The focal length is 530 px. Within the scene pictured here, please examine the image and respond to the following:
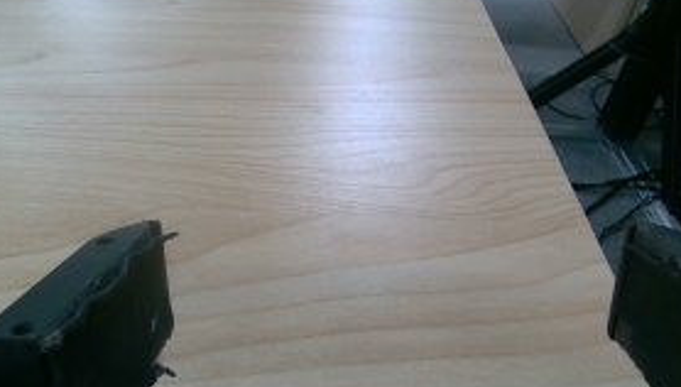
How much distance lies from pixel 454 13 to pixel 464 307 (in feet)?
0.663

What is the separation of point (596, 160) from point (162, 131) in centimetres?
129.5

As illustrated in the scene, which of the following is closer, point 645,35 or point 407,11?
point 407,11

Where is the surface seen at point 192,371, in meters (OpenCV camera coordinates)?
(-0.036, 0.044, 0.129)

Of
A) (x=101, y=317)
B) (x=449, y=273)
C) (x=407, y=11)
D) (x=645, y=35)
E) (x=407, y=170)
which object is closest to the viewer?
(x=101, y=317)

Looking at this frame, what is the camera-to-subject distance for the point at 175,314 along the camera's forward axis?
14.1 centimetres

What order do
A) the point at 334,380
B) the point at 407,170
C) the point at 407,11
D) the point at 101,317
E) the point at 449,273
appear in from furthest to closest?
1. the point at 407,11
2. the point at 407,170
3. the point at 449,273
4. the point at 334,380
5. the point at 101,317

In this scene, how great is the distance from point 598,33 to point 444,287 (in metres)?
1.777

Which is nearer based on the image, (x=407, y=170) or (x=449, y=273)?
(x=449, y=273)

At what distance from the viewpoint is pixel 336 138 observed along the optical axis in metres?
0.205

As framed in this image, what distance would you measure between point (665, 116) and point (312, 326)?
1236mm

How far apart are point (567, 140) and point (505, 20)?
0.723 meters

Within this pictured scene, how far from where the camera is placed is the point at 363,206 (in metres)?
0.177

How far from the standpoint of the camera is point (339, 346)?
13.6 centimetres

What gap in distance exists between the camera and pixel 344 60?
25.1cm

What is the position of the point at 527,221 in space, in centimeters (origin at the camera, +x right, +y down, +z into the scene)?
(6.3, 1.0, 17.7)

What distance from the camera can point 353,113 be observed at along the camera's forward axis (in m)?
0.218

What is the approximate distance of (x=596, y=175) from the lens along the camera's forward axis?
4.121ft

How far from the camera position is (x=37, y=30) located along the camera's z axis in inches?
10.08

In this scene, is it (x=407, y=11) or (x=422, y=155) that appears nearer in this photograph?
(x=422, y=155)

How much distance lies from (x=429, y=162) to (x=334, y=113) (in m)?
0.046

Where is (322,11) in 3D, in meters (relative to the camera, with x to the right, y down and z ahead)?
(-0.010, -0.097, 0.290)

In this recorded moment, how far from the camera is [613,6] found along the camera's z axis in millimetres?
1589
